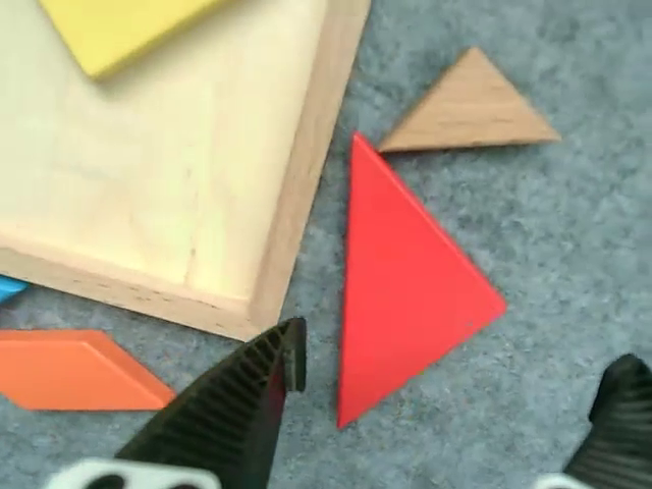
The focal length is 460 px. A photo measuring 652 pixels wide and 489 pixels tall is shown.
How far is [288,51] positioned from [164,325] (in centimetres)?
9.3

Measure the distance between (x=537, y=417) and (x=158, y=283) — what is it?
0.134 m

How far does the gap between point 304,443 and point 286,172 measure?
9.8cm

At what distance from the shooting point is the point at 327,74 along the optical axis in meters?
0.117

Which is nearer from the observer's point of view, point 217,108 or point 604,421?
point 604,421

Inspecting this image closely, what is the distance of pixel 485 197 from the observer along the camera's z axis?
0.135 meters

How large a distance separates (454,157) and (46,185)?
0.389 feet

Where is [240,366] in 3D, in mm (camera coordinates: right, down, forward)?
(-22, 27, 102)

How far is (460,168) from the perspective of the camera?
0.132 m

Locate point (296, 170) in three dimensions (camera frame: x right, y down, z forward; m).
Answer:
(-0.011, -0.020, 0.125)

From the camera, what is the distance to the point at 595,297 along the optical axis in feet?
0.474

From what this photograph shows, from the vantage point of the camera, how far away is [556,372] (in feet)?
0.503

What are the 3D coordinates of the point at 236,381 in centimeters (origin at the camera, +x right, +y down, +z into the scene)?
(-2.1, 2.9, 9.7)

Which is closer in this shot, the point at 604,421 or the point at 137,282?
the point at 604,421

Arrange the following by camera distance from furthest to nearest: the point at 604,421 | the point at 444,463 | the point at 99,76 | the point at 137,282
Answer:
the point at 444,463 > the point at 137,282 > the point at 99,76 > the point at 604,421

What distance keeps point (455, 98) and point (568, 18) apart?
0.037 metres

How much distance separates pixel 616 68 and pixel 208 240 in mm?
124

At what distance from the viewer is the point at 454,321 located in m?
0.138

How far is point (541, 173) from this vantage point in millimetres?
133

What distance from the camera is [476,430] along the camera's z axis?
0.530 feet

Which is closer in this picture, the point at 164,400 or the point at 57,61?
the point at 57,61

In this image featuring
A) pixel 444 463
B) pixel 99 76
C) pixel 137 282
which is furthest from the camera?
pixel 444 463

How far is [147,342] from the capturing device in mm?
152
